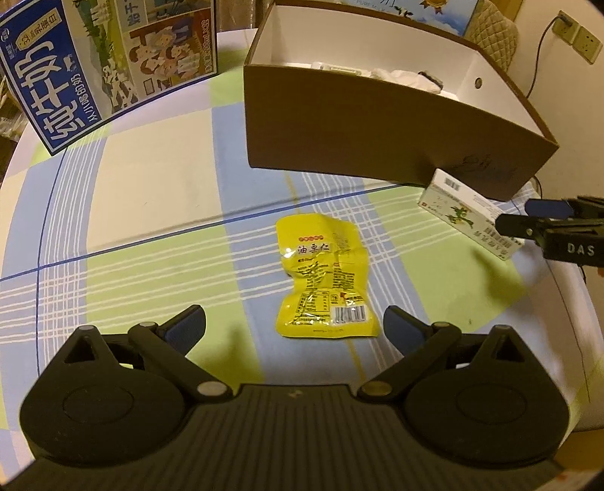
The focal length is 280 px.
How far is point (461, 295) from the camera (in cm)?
23.5
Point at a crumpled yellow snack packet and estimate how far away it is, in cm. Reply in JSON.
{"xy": [325, 280], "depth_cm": 21.7}
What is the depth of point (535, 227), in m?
0.17
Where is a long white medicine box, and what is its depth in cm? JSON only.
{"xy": [464, 212], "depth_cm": 25.1}
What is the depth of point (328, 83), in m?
0.19
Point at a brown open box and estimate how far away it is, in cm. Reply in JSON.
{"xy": [378, 125], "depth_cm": 22.2}
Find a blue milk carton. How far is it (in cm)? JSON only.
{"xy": [94, 68], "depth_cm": 22.7}
